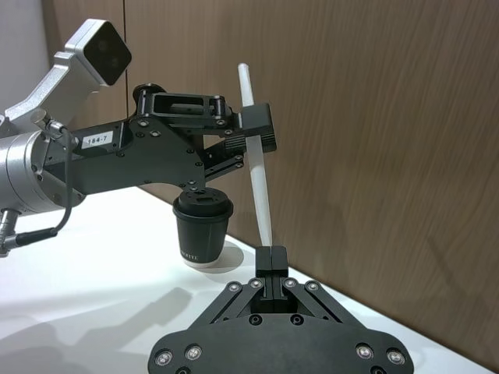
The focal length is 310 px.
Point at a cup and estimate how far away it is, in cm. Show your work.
Location: (202, 234)
Endpoints: (177, 230), (228, 221)
Apparent size = √((228 - 177)² + (230 - 221)²) = 52 px
Actual size ≈ 7.5 cm
Distance = focal length × actual size / apparent size = 310 × 7.5 / 52 = 44.7 cm
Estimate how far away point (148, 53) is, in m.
0.567
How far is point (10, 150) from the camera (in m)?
0.212
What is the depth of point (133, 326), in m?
0.355
